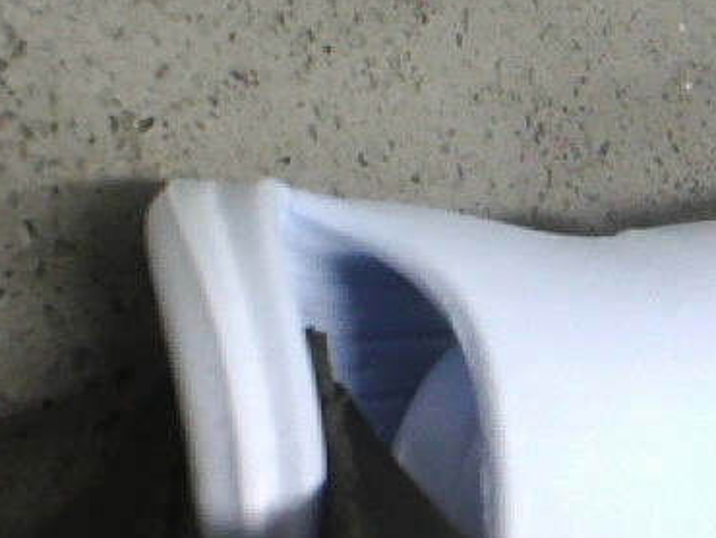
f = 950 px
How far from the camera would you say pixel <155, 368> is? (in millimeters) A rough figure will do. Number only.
131
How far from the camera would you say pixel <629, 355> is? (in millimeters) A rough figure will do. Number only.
164
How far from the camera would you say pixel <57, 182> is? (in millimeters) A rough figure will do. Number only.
125
